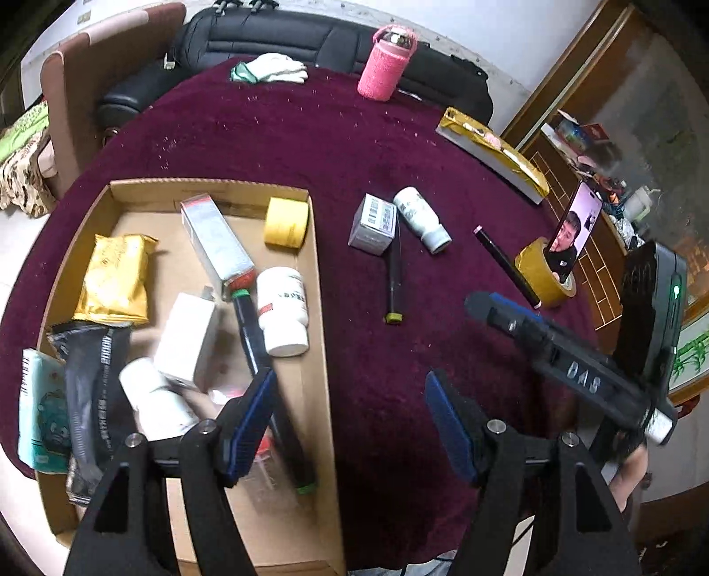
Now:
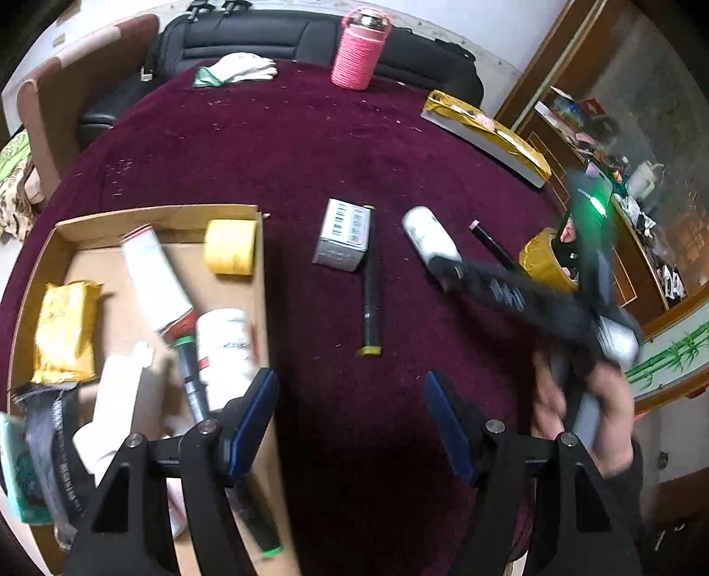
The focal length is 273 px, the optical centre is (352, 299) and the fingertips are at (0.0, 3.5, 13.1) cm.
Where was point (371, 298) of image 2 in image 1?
[395, 277]
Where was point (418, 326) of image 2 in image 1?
[431, 305]
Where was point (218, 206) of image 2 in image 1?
[275, 187]
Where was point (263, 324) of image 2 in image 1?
[316, 285]
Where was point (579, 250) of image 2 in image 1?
[569, 259]
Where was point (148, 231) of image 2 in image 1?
[207, 200]
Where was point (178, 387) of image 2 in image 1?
[231, 333]
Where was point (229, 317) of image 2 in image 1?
[288, 273]
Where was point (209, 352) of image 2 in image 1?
[271, 300]
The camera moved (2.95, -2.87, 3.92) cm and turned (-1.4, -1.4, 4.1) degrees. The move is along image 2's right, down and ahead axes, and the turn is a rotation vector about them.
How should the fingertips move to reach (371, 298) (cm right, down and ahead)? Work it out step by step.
Match in image 1: (395, 277)
Lens distortion: small
With the camera's turn undone = (395, 277) rotated by (1.4, 1.4, -4.1) degrees = (400, 267)
Disparity in y = 267 - 298 = -31 px
Pixels from centre = 267 - 299 = -32 px
Depth = (focal length × move down - pixels from centre × move ahead) / disparity = (273 × (-2.87) - (-32) × 3.92) / (-31) = (-783.51 - (-125.44)) / (-31) = -658.07 / (-31) = 21.2 cm
Right of the camera = (x - centre x) × depth / focal length = (371 - 352) × 21.2 / 273 = 1.5 cm
Down from the camera = (y - centre y) × depth / focal length = (298 - 299) × 21.2 / 273 = -0.1 cm
Offset = (right, down, depth) - fingertips = (1.5, -0.1, 21.2) - (0.0, 3.5, 13.1) = (1.5, -3.6, 8.1) cm
Is that point where the fingertips would close? no
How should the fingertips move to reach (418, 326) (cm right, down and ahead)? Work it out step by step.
Match in image 1: (431, 305)
Lens distortion: small
With the camera's turn undone = (431, 305) rotated by (1.4, 1.4, -4.1) degrees = (438, 292)
Disparity in y = 292 - 326 = -34 px
Pixels from centre = 292 - 299 = -7 px
Depth = (focal length × move down - pixels from centre × move ahead) / disparity = (273 × (-2.87) - (-7) × 3.92) / (-34) = (-783.51 - (-27.44)) / (-34) = -756.07 / (-34) = 22.2 cm
Right of the camera ≈ 5.6 cm
Down from the camera ≈ 2.3 cm
Offset = (right, down, depth) - fingertips = (5.6, 2.3, 22.2) - (0.0, 3.5, 13.1) = (5.6, -1.2, 9.1) cm
Is that point where the fingertips would close? no
